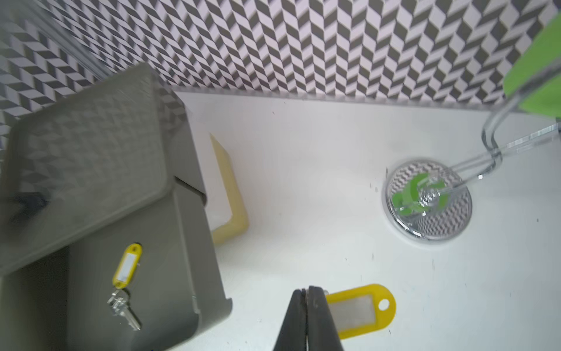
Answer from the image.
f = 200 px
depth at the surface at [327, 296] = 0.236 metres
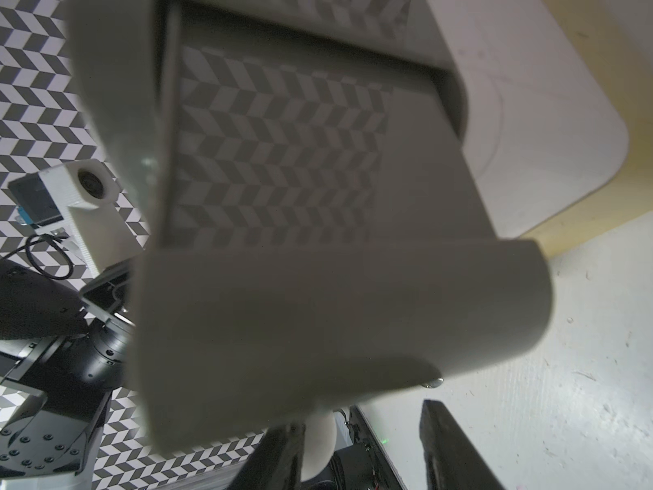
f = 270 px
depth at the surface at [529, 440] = 0.191 metres
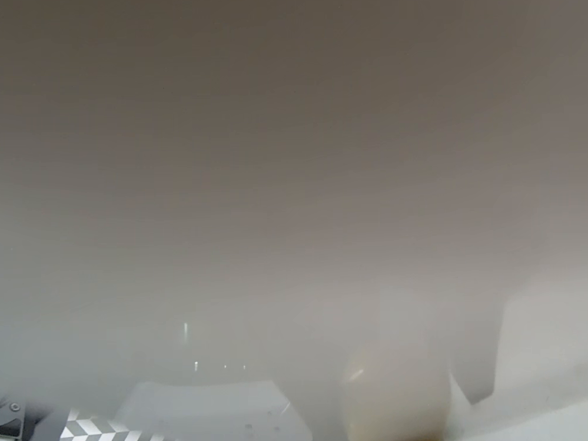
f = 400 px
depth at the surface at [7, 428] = 0.327 metres
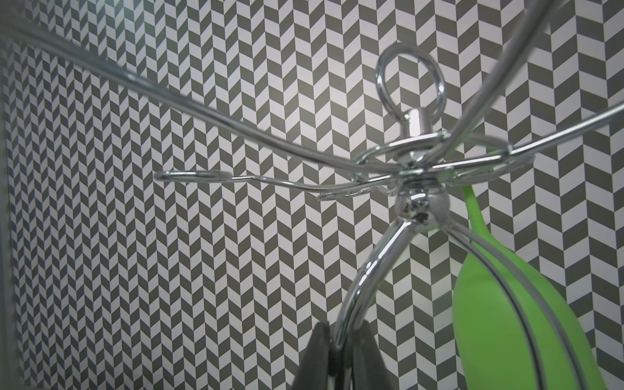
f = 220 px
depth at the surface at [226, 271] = 0.383 metres
